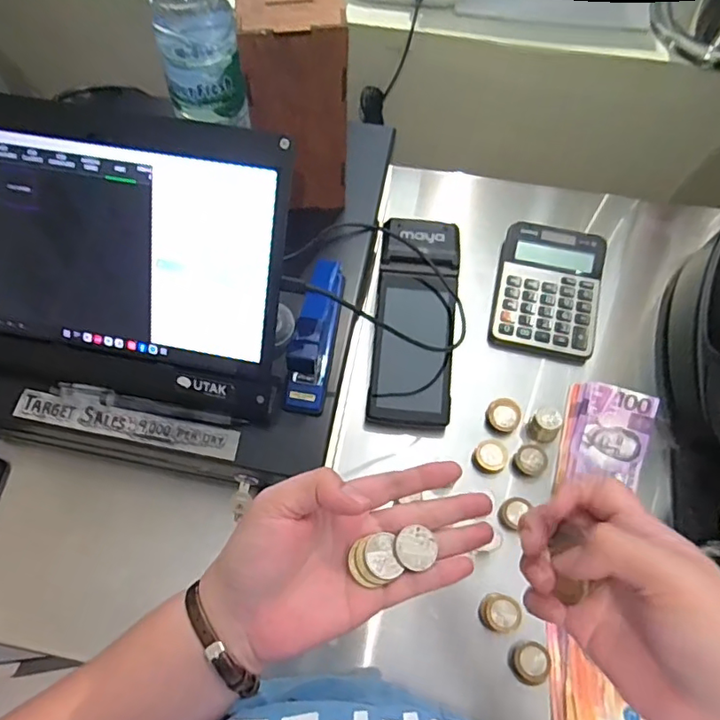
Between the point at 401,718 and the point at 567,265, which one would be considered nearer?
the point at 401,718

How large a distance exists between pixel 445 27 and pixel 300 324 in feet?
1.425

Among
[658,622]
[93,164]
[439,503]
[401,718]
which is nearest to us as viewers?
[658,622]

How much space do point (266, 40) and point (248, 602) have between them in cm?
36.3

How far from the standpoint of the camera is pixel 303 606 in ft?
0.904

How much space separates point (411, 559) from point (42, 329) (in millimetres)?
344

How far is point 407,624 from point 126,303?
20.05 inches

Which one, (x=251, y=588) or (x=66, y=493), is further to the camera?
(x=66, y=493)

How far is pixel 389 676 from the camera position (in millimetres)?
655

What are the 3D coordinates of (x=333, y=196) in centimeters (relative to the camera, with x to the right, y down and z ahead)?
(-2.5, -14.9, 52.1)

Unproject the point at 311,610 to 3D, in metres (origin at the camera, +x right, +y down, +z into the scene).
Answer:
(-0.025, 0.130, 0.276)

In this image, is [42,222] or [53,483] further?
[53,483]

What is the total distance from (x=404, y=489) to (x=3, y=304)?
35.2 centimetres

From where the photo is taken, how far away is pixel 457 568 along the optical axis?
30.0 centimetres

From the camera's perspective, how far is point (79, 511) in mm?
548

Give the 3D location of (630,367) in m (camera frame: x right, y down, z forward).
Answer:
(0.423, 0.015, 0.900)

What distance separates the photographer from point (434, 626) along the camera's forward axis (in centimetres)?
67.0

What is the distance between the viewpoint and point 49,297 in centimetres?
42.6

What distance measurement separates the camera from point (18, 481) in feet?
1.711

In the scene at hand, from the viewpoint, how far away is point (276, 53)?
15.90 inches

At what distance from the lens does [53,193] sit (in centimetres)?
40.3

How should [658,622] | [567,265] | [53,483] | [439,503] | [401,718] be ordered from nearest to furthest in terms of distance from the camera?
1. [658,622]
2. [401,718]
3. [439,503]
4. [53,483]
5. [567,265]

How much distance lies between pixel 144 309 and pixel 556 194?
2.859 feet
